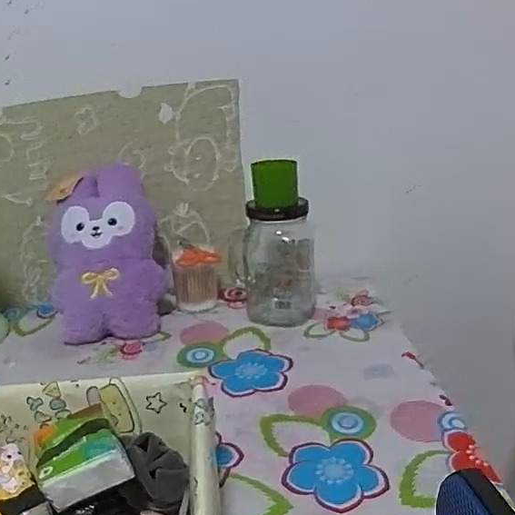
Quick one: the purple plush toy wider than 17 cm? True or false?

false

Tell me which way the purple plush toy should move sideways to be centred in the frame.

right

